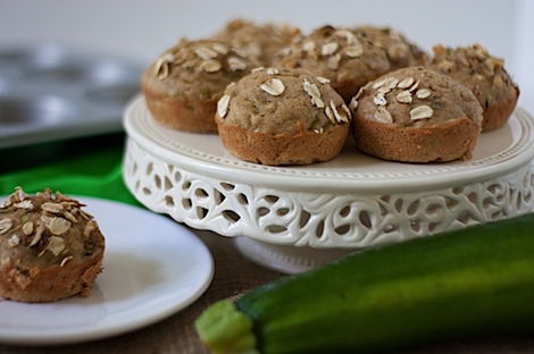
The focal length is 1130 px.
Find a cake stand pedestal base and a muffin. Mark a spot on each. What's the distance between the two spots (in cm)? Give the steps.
Cake stand pedestal base: at (286, 255), depth ~ 67.0 cm
Muffin: at (282, 118), depth ~ 61.7 cm
Difference across the image ~ 7.9 cm
Depth difference = 67.0 - 61.7 = 5.3 cm
Total distance = sqrt(difference across the image**2 + depth difference**2) = sqrt(7.9**2 + 5.3**2) = 9.5 cm
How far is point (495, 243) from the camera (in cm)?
56.9
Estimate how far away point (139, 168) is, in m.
0.675
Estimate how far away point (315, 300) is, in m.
0.543
